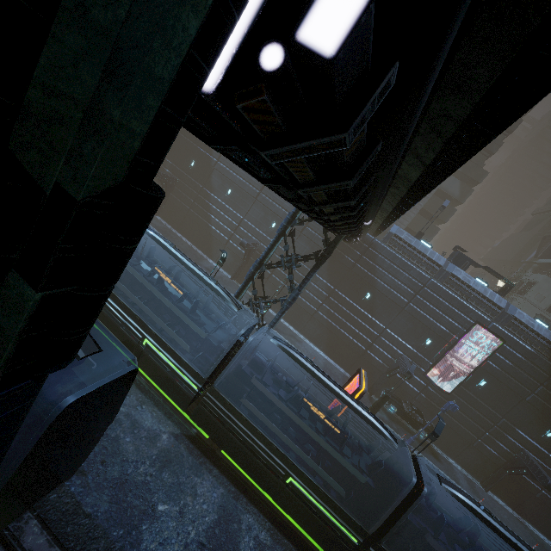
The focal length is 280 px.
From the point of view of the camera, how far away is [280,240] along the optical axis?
596 inches

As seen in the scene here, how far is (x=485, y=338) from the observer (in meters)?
23.7

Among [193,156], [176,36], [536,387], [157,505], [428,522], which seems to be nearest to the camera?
[176,36]

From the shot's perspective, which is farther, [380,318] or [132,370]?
[380,318]

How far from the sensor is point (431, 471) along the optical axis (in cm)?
2123

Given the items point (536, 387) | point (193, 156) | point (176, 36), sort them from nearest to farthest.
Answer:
point (176, 36), point (536, 387), point (193, 156)

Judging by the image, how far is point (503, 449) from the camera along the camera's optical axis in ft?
78.6

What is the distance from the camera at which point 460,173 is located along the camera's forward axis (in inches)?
1403

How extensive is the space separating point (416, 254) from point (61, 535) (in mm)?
27225

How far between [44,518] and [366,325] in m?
24.2

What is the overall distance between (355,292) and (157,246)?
19.1m

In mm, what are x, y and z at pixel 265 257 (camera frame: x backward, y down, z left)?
(-14805, -948, 532)

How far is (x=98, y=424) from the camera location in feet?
23.6

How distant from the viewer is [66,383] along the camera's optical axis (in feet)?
23.0

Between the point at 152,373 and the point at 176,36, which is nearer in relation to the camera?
the point at 176,36

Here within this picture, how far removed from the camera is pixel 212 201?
30016 millimetres

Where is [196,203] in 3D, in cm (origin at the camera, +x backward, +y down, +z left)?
(-3066, -800, 877)

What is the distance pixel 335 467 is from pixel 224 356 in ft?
23.8

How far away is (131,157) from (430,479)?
27226 mm

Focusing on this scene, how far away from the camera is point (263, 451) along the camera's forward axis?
11.1 metres

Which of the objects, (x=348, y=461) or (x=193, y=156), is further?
(x=193, y=156)

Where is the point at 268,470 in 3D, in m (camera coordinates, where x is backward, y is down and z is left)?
(-11.13, 7.88, 0.30)

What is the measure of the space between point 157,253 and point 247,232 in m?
9.39
